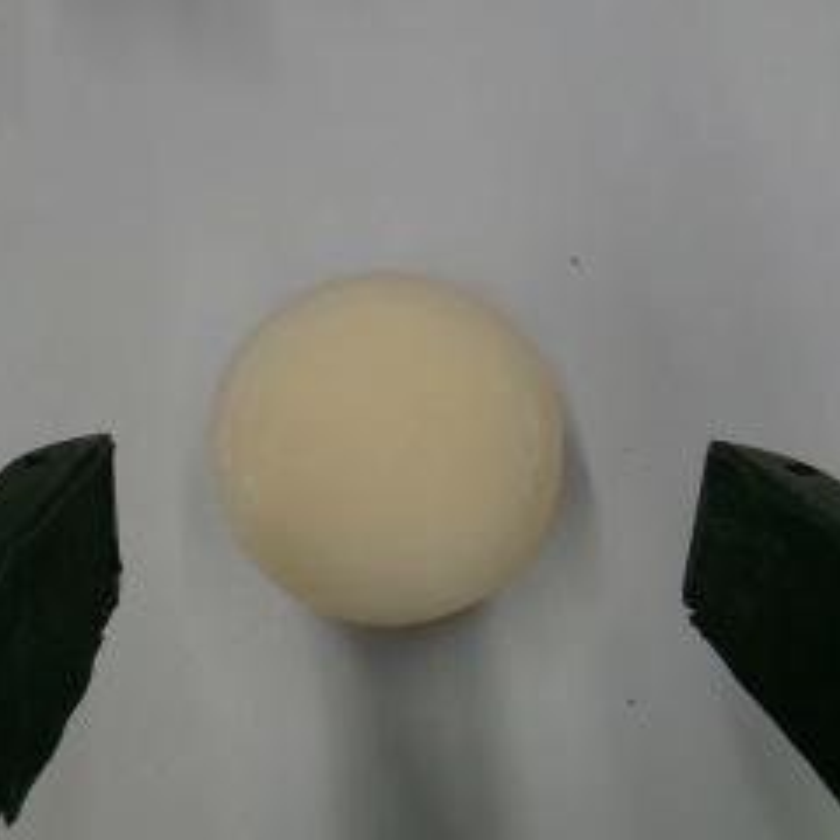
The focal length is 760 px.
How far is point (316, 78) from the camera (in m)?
0.199
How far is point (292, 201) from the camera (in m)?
0.189
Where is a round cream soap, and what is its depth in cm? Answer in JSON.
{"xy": [386, 470], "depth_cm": 12.9}
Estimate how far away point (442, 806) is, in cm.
14.8
